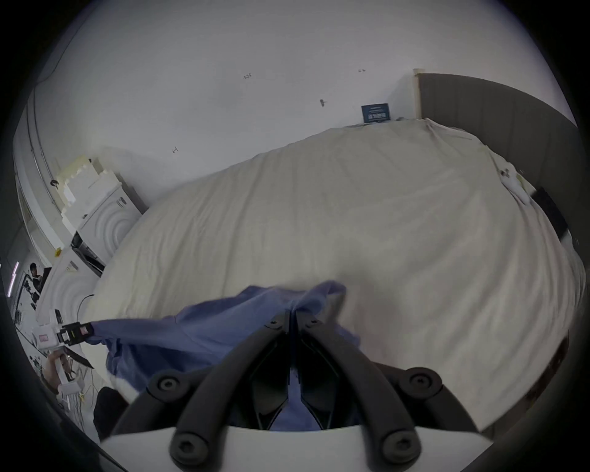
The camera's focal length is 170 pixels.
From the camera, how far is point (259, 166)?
That's 71.8 cm.
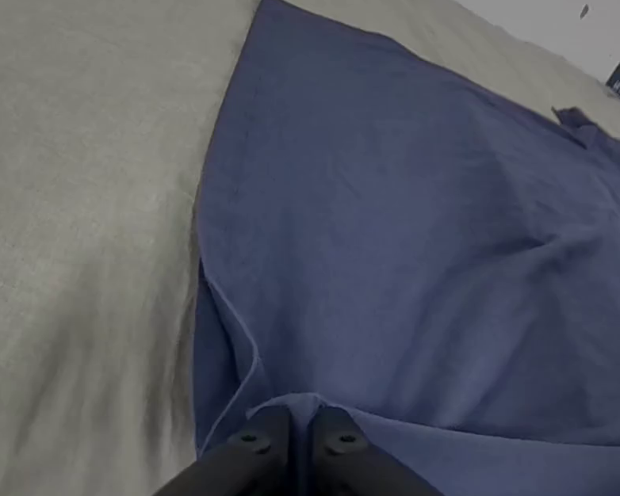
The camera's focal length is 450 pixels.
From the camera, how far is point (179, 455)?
That's 14.7 cm.
